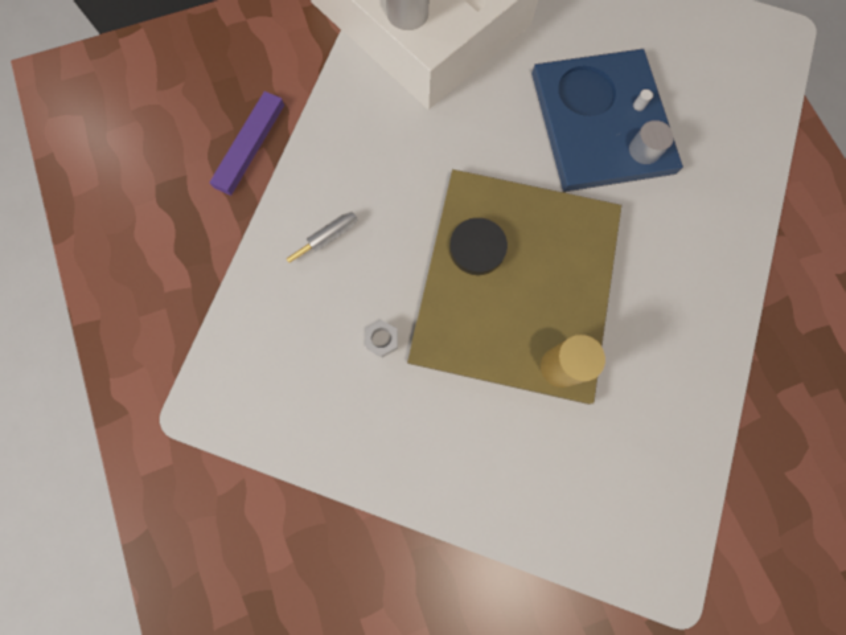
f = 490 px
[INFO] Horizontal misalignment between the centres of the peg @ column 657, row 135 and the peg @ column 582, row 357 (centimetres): 16 centimeters
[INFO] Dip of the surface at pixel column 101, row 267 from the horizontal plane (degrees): 0°
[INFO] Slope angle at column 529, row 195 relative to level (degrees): 0°
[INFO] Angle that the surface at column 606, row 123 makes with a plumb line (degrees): 90°
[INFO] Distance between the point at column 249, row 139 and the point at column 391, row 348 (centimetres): 17 centimeters
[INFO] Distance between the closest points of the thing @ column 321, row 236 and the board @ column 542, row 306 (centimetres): 5 centimeters
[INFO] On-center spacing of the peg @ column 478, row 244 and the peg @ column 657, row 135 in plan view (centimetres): 14 centimeters
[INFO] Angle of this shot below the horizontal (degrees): 77°
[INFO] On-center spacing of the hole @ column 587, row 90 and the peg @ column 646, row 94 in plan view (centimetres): 4 centimeters
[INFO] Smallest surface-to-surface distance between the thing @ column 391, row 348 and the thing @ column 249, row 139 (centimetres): 13 centimeters
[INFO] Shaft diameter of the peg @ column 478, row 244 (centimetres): 4 centimeters
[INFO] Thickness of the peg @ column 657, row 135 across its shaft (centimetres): 2 centimeters
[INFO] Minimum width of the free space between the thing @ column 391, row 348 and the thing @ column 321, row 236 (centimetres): 6 centimeters
